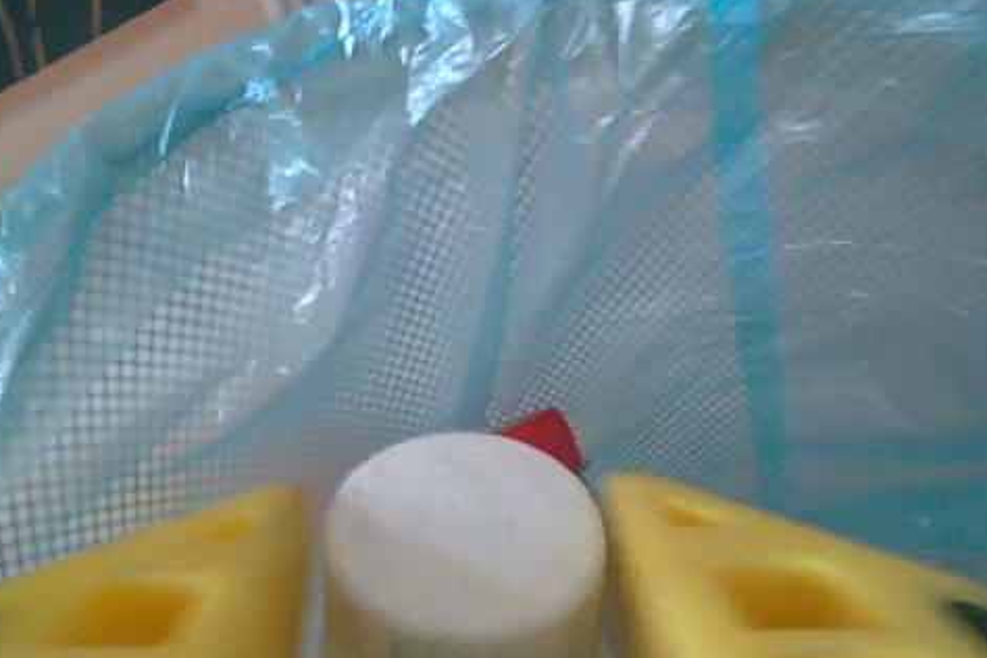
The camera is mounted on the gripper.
What is the lateral distance, with direction, from the gripper tips to the bag at (x=742, y=198)?
A. right by 68 millimetres
B. left by 68 millimetres
=> A
how far is the red cap at (x=544, y=429) in front of gripper along the direction its pointing
A. 185 millimetres
B. 303 millimetres
C. 114 millimetres
=> C
camera to the bag at (x=742, y=198) distance pls
A. 376 millimetres
B. 189 millimetres
C. 95 millimetres
=> B
Could you tell me how far to the left or right the red cap at (x=544, y=429) is from the fingers?
A. left by 29 millimetres
B. right by 29 millimetres
=> B
